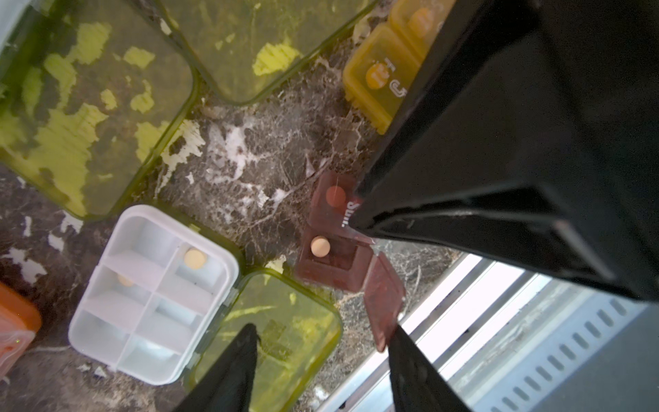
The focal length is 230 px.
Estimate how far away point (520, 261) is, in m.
0.066
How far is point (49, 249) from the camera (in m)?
0.134
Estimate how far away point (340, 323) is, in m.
0.144
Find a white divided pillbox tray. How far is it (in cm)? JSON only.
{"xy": [138, 327], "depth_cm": 12.5}
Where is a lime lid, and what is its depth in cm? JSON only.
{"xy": [97, 82], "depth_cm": 11.7}
